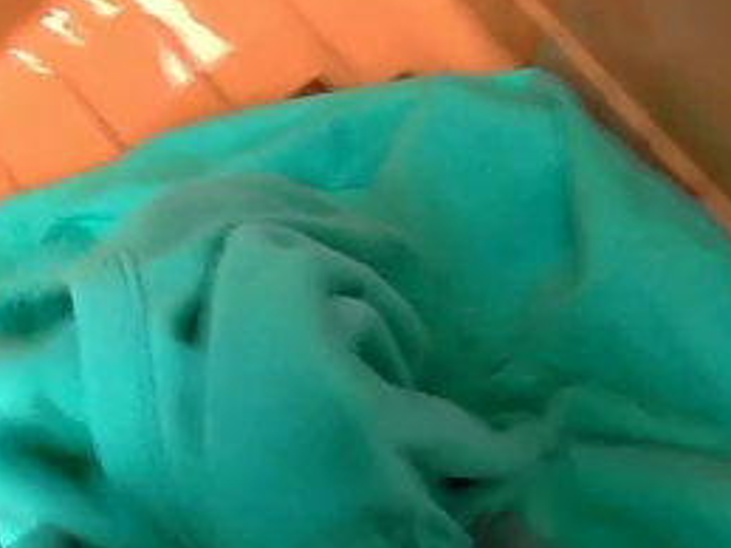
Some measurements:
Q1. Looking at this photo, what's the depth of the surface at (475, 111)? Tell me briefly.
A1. In this image, the depth of the surface at (475, 111) is roughly 27 cm.

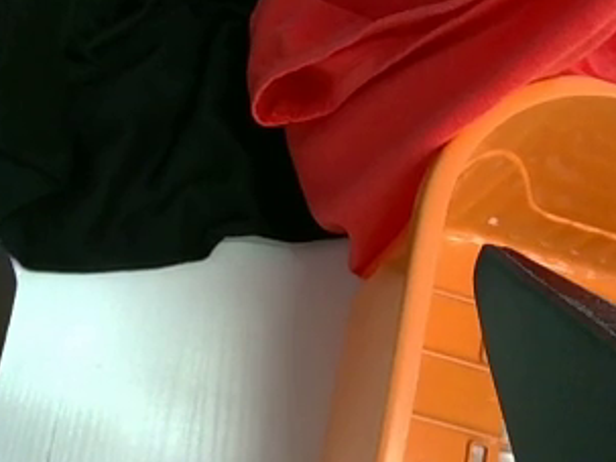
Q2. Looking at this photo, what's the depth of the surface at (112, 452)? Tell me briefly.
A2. In this image, the depth of the surface at (112, 452) is roughly 38 cm.

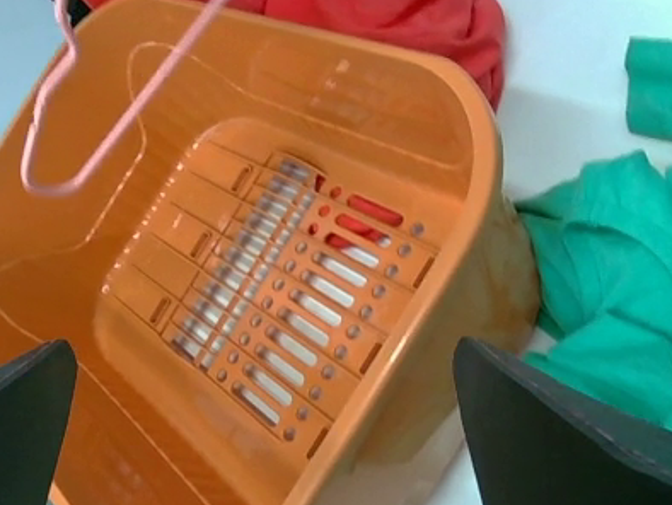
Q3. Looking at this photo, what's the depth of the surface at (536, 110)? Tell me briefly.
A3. In this image, the depth of the surface at (536, 110) is roughly 46 cm.

